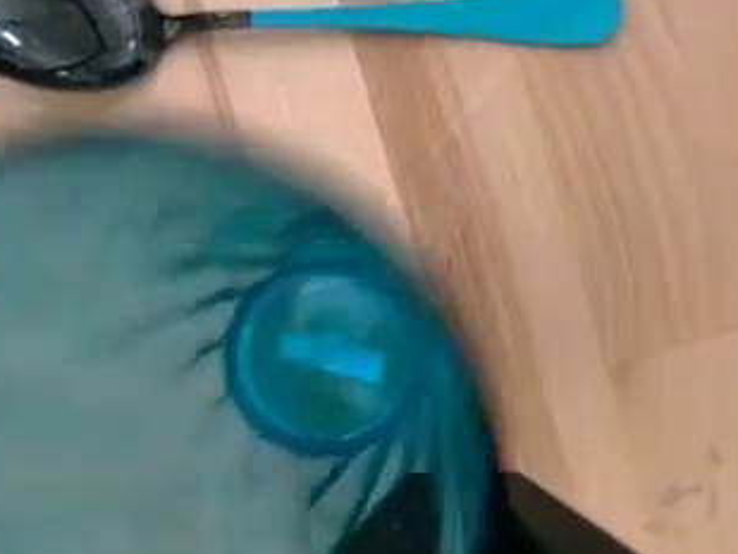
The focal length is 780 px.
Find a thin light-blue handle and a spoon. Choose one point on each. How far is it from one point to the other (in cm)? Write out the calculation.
Thin light-blue handle: pixel (564, 13), depth ≈ 22.9 cm
Spoon: pixel (39, 13), depth ≈ 22.8 cm
Difference across the image ≈ 15.6 cm
Depth difference = 22.9 - 22.8 = 0.1 cm
Straight-line distance = sqrt(difference across the image^2 + depth difference^2) = sqrt(15.6^2 + 0.1^2) = 15.6 cm
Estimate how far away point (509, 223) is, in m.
0.237
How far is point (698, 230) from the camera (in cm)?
23.3
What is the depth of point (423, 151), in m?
0.238
